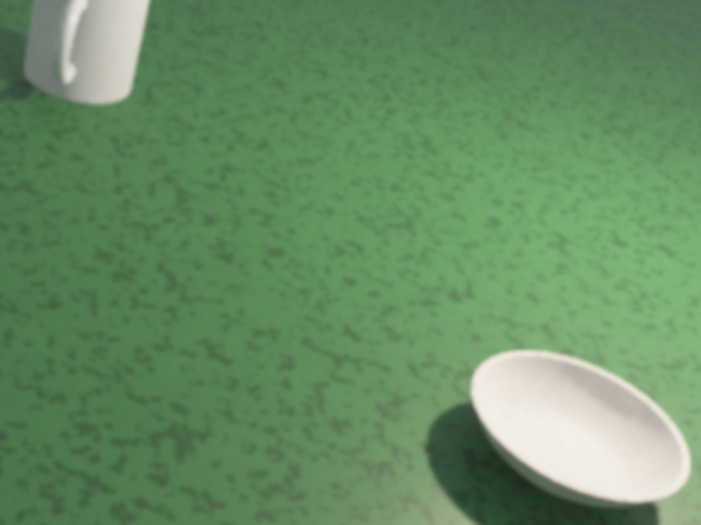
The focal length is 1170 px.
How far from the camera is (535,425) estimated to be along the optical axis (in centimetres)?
63.3

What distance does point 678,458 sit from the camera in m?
0.608

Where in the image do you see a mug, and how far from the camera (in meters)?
(87, 22), 0.785 meters

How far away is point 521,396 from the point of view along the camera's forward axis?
0.642 metres

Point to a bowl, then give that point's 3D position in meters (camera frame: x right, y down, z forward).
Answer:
(579, 429), at (0.122, 0.090, 0.641)

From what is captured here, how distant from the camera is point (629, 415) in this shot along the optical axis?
2.107 feet

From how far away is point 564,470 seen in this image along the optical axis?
1.988 ft
